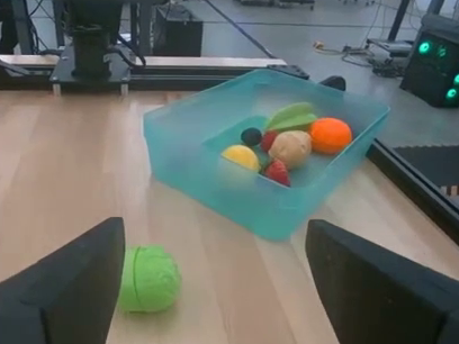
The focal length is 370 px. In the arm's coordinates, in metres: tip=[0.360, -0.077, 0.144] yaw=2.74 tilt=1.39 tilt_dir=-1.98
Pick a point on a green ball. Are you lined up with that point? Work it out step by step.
Green ball: pixel (150, 278)
Going straight down, the gripper lands: below the picture
Gap right in the picture ≈ -0.026 m
Gap up in the picture ≈ 0.099 m
Picture right, in the arm's axes = (cos(yaw), sin(yaw)) = (cos(2.74), sin(2.74)) = (-0.920, 0.391)
Picture up, in the arm's axes = (-sin(yaw), cos(yaw)) = (-0.391, -0.920)
Move = gap right · picture right + gap up · picture up = -0.026 · (-0.920, 0.391) + 0.099 · (-0.391, -0.920) = (-0.015, -0.101) m
New position = tip + move = (0.360, -0.077) + (-0.015, -0.101) = (0.345, -0.178) m
Distance to move = √((-0.015)² + (-0.101)²) = 0.102 m
Lined up (within 0.02 m)? 0.102 ≥ 0.02, so no
